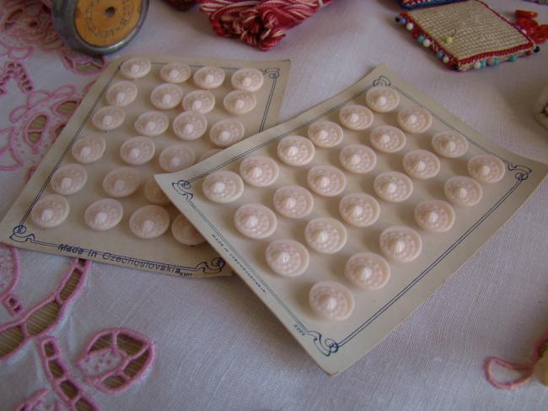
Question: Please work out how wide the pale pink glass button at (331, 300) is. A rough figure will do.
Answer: 14 mm

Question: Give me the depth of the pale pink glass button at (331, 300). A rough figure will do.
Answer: 192 mm

